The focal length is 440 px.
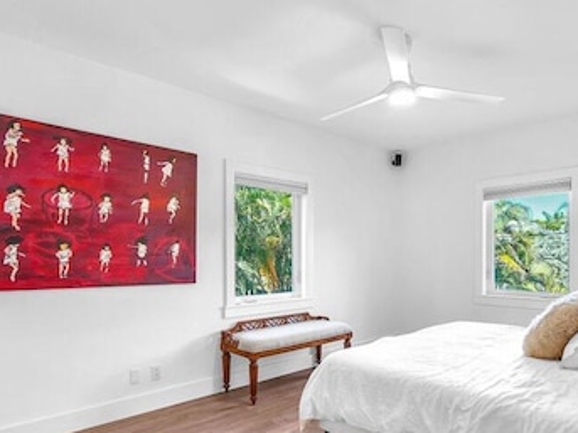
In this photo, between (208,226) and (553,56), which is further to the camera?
(208,226)

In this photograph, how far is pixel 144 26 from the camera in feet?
8.99

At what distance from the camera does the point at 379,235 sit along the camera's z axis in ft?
16.9

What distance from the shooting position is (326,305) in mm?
4562

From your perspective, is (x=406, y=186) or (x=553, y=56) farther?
(x=406, y=186)

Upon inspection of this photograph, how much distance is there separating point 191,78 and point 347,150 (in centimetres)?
201

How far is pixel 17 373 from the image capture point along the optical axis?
9.14ft

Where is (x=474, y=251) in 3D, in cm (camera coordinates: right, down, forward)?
(198, 38, 451)

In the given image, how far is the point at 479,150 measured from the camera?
14.9ft

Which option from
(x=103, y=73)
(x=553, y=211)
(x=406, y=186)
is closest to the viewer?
(x=103, y=73)

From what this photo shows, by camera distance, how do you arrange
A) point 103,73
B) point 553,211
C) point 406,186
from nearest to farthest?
point 103,73 → point 553,211 → point 406,186

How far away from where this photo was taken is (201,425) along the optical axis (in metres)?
2.98

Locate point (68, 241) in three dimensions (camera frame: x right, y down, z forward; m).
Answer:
(-1.43, 0.18, 2.99)

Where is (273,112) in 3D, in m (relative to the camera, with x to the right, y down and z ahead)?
(-0.12, -0.94, 4.15)

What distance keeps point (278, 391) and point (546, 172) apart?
317cm

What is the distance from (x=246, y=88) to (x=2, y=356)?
2481mm

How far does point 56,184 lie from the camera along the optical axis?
117 inches

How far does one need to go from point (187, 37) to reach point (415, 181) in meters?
3.24

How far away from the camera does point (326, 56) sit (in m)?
2.98

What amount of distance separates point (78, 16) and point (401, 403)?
276 cm

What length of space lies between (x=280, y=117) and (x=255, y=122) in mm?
304

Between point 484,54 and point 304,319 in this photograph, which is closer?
point 484,54

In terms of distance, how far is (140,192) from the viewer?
10.9 feet
